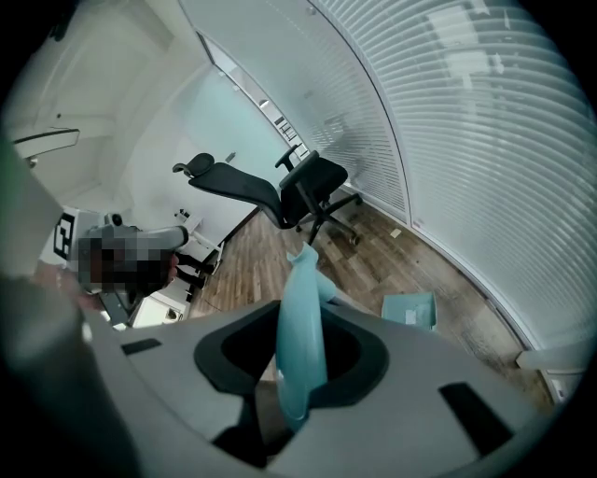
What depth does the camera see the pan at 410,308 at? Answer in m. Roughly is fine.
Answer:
0.5
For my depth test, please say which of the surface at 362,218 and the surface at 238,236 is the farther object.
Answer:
surface at 238,236
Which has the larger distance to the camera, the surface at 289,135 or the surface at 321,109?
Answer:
surface at 289,135
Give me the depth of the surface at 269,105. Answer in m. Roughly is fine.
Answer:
1.7
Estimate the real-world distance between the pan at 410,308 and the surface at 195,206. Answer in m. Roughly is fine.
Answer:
3.1
